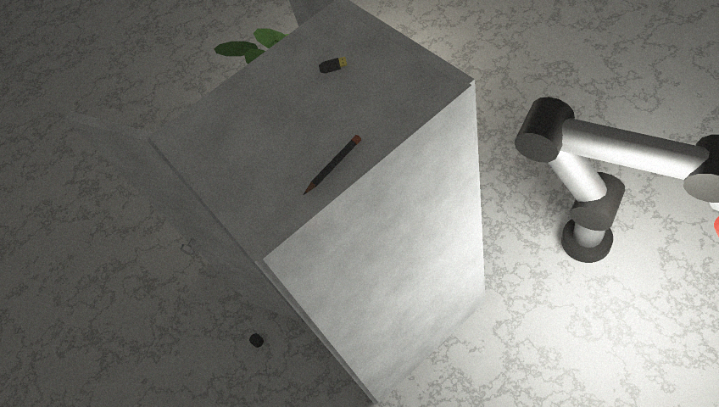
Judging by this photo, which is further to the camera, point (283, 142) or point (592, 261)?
point (592, 261)

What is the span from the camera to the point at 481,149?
4.697 ft

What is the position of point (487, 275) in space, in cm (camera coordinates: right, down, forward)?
(28.7, 16.1, 125.2)

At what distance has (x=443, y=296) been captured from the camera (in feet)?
3.339

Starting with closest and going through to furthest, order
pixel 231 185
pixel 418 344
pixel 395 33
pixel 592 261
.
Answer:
pixel 231 185 → pixel 395 33 → pixel 418 344 → pixel 592 261

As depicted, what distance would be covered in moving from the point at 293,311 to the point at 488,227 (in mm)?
492

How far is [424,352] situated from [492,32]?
981 mm

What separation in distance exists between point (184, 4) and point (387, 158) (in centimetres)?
170.0

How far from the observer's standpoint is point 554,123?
3.153ft

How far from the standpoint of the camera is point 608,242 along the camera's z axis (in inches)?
47.08

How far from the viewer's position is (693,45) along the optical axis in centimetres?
146.4

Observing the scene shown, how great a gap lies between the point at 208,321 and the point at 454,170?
2.734ft

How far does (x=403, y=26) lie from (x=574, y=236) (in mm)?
875

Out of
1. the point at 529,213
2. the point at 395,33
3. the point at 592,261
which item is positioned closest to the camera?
the point at 395,33

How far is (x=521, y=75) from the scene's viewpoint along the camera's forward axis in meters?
1.533

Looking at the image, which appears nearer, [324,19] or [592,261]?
[324,19]

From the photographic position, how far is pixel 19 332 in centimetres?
143.3

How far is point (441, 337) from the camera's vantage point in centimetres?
116.2

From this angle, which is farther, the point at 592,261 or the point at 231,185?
the point at 592,261

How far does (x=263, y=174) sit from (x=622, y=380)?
2.792 feet

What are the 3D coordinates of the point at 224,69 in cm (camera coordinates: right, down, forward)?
(-43.7, -43.1, 180.0)

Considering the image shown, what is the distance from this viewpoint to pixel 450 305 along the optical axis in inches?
42.46

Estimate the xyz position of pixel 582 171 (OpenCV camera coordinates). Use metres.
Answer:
(0.408, -0.058, 1.021)
